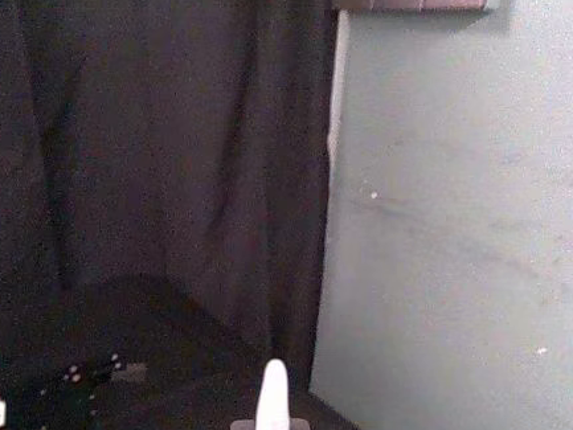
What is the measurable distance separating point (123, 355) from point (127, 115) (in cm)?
38.0

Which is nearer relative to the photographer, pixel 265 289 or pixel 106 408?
pixel 106 408

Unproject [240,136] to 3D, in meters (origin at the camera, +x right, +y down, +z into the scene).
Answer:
(-0.083, -0.136, 0.917)

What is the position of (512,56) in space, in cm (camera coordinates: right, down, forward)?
(29.2, -20.6, 71.9)

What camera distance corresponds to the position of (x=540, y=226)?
730mm

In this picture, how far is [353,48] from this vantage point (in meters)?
0.902

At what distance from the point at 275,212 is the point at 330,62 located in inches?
11.00

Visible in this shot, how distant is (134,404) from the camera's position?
620mm

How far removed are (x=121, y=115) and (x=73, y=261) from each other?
0.874ft

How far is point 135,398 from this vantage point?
63.1cm

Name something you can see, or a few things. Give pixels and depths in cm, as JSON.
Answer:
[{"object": "handle", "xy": [273, 414], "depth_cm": 14.3}]

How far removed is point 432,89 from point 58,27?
0.555 meters

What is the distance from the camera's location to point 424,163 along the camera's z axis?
2.763 feet

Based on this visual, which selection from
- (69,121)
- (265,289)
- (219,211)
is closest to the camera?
(69,121)

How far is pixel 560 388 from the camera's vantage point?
74.1 cm

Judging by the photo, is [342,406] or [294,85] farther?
[342,406]

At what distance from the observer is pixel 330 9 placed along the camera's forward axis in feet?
2.870

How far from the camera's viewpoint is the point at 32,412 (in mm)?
422
